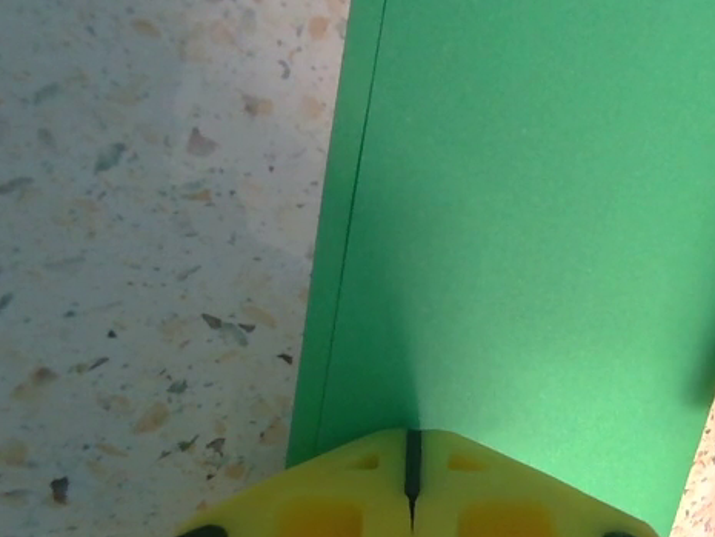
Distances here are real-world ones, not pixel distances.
Point <578, 482> and point <223, 479> sit about 7.2 centimetres from each other.
Point <692, 190> and point <714, 234> sit about 1.3 centimetres from each other.
Point <45, 377> and point <139, 225> sit about 1.9 centimetres from each other.
The depth gap between point <45, 377> and the farther point <578, 482> is 4.9 centimetres.
From the lens, point <223, 479> is about 8.2 centimetres away.
From the viewpoint of this photo, point <692, 190> is 10.3 centimetres away.
Depth comparison of point <714, 234> and point <139, 225>: the farther is point <714, 234>.
